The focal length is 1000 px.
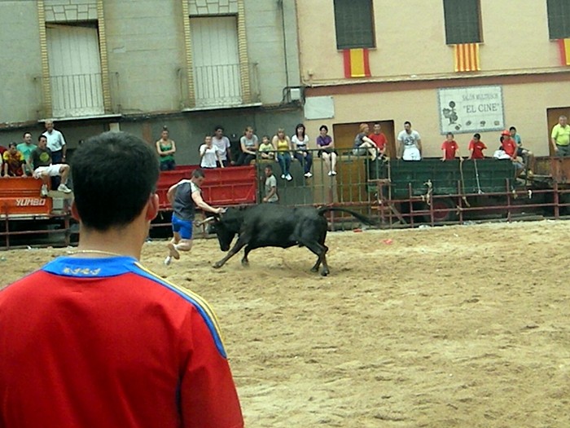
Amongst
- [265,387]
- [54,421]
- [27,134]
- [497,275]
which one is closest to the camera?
[54,421]

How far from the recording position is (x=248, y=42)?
25.6 meters

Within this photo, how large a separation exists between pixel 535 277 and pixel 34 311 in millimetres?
10871

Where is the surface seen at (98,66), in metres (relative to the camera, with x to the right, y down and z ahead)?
(-4.77, -3.76, 25.58)

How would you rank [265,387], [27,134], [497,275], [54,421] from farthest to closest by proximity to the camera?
1. [27,134]
2. [497,275]
3. [265,387]
4. [54,421]

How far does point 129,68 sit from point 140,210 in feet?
76.0

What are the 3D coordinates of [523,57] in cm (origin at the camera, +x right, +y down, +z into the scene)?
(623, -409, 2623)

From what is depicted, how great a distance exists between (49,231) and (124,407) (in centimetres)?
1695

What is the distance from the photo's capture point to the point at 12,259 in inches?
661

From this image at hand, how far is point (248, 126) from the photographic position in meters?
25.6

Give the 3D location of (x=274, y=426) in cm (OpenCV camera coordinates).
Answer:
(-7, 135, 639)

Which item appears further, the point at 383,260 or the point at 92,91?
the point at 92,91

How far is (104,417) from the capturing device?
7.74 ft

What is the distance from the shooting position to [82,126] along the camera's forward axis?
2539 centimetres

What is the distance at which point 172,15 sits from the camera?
2530cm

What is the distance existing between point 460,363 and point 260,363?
5.40 ft

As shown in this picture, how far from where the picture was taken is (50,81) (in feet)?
83.0

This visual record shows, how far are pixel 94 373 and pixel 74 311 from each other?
0.16 meters

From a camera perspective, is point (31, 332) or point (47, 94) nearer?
point (31, 332)

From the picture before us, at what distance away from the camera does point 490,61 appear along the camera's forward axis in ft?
86.1

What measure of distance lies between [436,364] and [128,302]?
5815mm

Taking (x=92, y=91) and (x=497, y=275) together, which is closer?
(x=497, y=275)

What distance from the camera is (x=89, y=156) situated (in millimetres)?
2516
